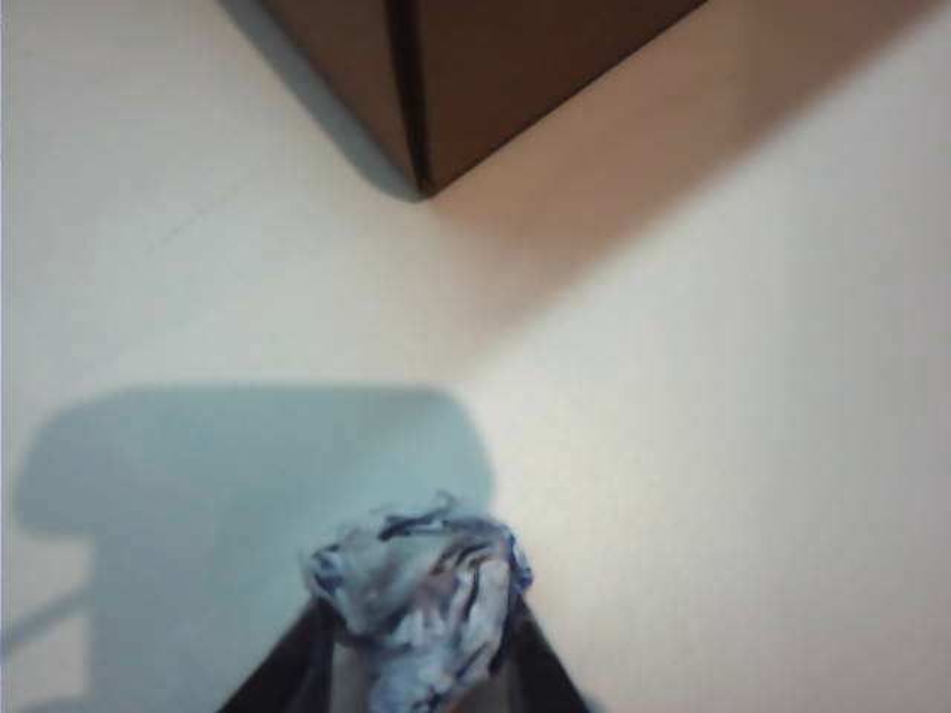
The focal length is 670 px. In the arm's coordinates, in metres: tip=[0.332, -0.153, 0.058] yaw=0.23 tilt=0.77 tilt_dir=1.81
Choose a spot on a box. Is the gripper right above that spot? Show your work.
Box: pixel (443, 77)
Spot straight below the gripper: (436, 609)
Offset right in the picture: about 0.000 m
Offset up in the picture: about 0.079 m
Picture right, in the arm's axes = (cos(yaw), sin(yaw)) = (cos(0.23), sin(0.23)) = (0.974, 0.228)
Picture up, in the arm's axes = (-sin(yaw), cos(yaw)) = (-0.228, 0.974)
Move = offset right * picture right + offset up * picture up = 0.000 * (0.974, 0.228) + 0.079 * (-0.228, 0.974) = (-0.018, 0.077) m
Target = tip + move = (0.332, -0.153) + (-0.018, 0.077) = (0.314, -0.076) m
Distance to move = sqrt((-0.018)^2 + 0.077^2) = 0.079 m
Lined up (within 0.02 m)? 0.079 >= 0.02, so no
